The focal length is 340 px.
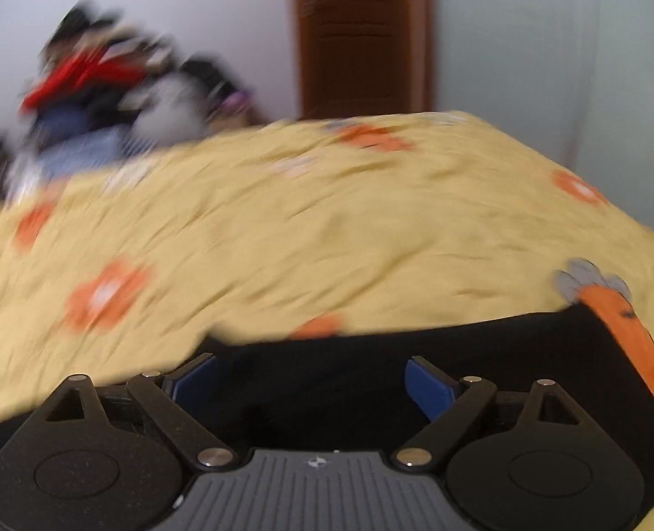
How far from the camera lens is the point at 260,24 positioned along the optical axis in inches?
70.74

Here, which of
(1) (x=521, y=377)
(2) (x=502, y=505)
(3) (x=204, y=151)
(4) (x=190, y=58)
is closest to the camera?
(2) (x=502, y=505)

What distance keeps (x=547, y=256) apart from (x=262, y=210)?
0.293m

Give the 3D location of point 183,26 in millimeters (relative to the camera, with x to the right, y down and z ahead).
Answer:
(-903, -1564, 1641)

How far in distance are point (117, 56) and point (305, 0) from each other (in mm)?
1232

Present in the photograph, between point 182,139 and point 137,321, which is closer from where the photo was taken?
point 137,321

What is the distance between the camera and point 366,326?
229mm

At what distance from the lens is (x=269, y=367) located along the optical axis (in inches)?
7.74

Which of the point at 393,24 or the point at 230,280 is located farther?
the point at 393,24

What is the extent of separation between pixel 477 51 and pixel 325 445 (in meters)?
1.220

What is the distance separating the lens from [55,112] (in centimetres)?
113.0

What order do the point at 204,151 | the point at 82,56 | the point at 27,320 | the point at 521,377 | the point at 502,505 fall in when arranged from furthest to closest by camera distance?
the point at 82,56, the point at 204,151, the point at 27,320, the point at 521,377, the point at 502,505

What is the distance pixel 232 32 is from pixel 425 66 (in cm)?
136.6

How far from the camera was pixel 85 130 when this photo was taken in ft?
3.919

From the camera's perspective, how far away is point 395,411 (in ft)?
0.572

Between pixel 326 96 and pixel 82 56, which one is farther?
pixel 326 96

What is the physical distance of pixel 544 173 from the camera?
39.4 centimetres

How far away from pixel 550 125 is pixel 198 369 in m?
0.968

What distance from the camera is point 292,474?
5.4 centimetres

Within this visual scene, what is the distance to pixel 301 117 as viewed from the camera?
7.341 ft

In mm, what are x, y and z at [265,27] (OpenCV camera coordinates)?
(-391, -1587, 1824)

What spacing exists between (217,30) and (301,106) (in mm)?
809

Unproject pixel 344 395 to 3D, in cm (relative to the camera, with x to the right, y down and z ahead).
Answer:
(1.0, 7.4, 18.4)
